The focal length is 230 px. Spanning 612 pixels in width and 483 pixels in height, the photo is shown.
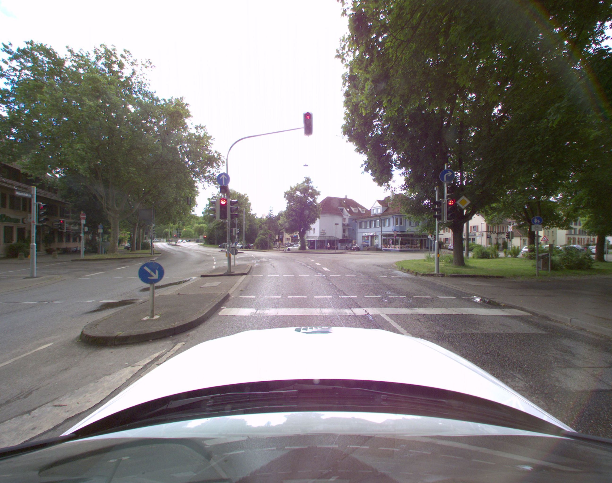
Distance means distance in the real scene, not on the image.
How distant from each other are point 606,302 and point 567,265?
11794 millimetres

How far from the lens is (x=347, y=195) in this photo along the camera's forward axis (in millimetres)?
66733

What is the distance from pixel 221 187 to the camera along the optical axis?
9.73 meters

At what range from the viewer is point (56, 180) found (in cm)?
2366

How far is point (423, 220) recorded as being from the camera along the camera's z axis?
16.9m

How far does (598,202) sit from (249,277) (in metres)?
25.0

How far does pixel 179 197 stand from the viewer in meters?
33.2

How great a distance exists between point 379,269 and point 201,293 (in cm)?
948

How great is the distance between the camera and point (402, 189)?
54.6 ft

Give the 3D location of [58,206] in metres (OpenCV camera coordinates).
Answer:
(-31.51, -4.23, 28.68)

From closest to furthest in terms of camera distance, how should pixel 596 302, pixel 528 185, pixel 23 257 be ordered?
pixel 596 302, pixel 528 185, pixel 23 257

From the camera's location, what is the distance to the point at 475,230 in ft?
170

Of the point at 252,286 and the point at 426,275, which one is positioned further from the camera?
the point at 426,275

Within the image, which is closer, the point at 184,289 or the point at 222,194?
the point at 184,289

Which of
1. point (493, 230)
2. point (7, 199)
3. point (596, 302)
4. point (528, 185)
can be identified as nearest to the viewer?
point (596, 302)

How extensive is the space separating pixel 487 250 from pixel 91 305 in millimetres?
32295

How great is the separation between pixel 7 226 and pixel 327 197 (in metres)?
54.4

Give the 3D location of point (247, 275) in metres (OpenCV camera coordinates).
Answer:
(-2.80, 1.54, 10.14)

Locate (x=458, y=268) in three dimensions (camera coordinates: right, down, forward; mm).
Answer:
(8672, 1620, 13412)

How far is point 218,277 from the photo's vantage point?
1004cm

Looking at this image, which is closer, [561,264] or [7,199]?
[561,264]

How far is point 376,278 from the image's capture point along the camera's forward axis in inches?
371

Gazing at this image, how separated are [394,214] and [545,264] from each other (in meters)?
30.9
